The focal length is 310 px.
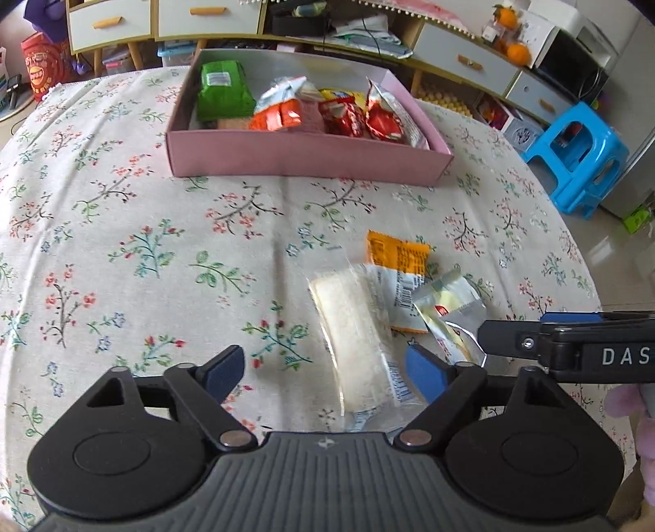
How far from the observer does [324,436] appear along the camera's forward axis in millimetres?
62

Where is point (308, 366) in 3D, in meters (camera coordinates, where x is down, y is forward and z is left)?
(0.050, 0.171, 0.009)

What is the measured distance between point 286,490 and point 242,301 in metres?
0.14

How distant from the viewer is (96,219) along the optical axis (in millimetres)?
182

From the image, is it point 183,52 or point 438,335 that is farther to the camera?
point 183,52

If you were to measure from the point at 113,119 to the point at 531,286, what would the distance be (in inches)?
18.64

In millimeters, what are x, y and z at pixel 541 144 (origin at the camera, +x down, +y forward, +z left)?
(-602, 1017, -975)

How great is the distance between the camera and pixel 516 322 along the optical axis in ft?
0.42

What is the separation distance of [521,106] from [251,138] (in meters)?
1.39

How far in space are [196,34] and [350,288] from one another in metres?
1.09

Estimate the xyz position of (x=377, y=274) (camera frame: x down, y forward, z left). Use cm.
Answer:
(-0.3, 20.4, -3.6)

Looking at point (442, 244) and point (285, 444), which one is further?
point (442, 244)

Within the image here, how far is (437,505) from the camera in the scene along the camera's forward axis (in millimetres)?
40

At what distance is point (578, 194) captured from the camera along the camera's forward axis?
36.06 inches

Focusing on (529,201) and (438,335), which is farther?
(529,201)

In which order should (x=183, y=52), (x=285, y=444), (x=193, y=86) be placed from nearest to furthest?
1. (x=285, y=444)
2. (x=193, y=86)
3. (x=183, y=52)

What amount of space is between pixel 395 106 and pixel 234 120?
16.8 centimetres

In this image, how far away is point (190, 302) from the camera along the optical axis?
17.2 centimetres

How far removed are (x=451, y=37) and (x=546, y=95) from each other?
55.8 centimetres

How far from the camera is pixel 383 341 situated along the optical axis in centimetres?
16.7

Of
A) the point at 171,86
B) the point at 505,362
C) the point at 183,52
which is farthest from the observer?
the point at 183,52

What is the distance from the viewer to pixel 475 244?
259 millimetres

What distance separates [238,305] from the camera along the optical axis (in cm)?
17.7
